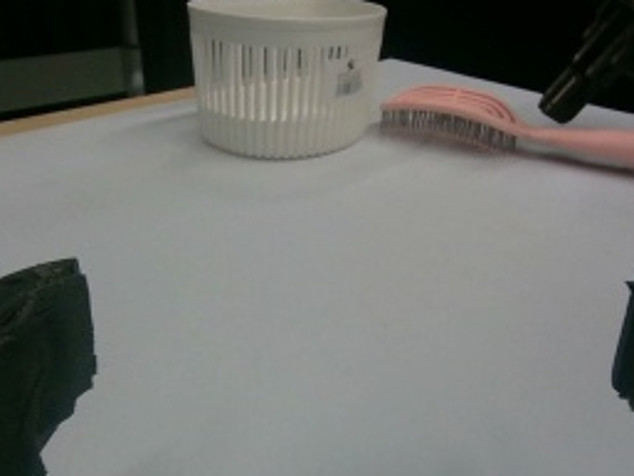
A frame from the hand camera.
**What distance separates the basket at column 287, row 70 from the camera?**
375 mm.

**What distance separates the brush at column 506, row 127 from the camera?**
448 mm.

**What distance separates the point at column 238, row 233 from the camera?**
315 mm.

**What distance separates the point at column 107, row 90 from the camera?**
1886 mm.

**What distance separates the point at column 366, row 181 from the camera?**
394 mm.

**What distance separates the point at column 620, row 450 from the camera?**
196 mm.

